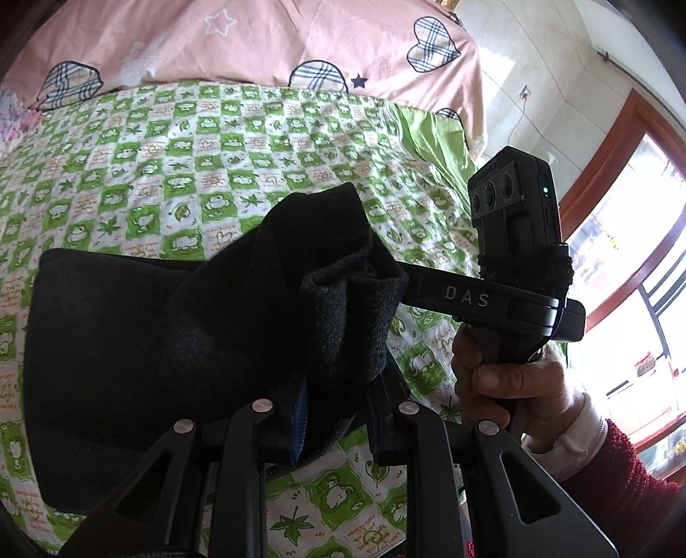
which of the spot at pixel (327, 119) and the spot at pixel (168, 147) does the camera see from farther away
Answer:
The spot at pixel (327, 119)
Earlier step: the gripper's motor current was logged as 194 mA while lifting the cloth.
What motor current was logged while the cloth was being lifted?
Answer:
The logged motor current was 194 mA.
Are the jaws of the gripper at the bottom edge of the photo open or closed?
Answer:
They are partly open, with a gap between them.
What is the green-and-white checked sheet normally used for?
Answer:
Covering a bed
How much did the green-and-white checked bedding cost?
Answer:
The photo doesn't show a price, so I can't tell.
